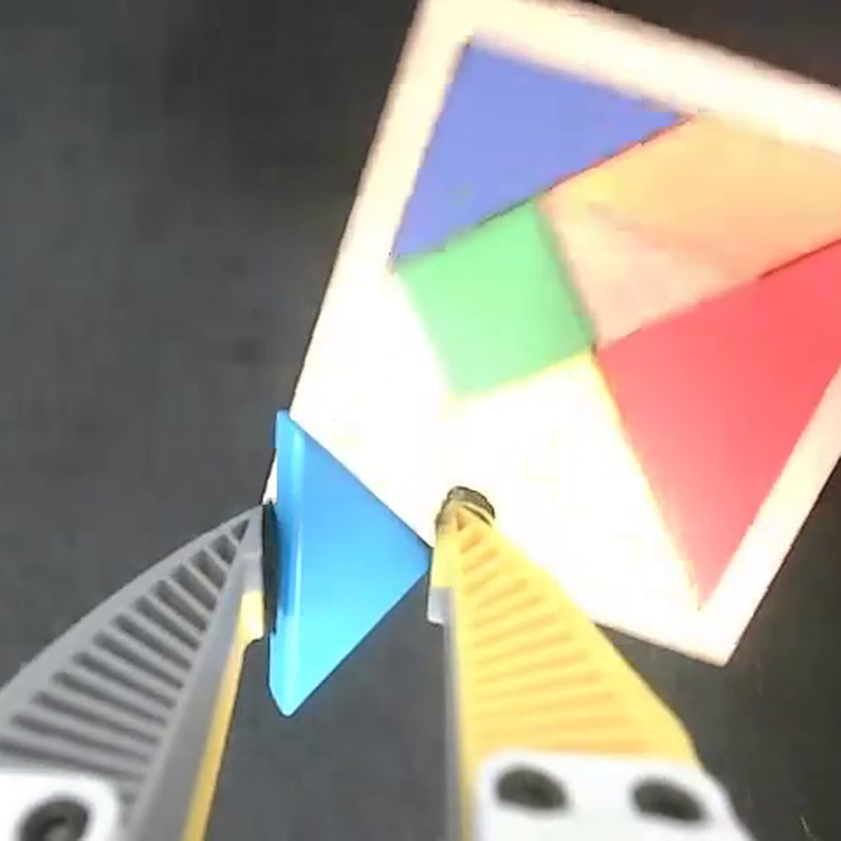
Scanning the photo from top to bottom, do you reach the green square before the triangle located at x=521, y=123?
no

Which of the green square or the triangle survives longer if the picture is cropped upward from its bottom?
the triangle

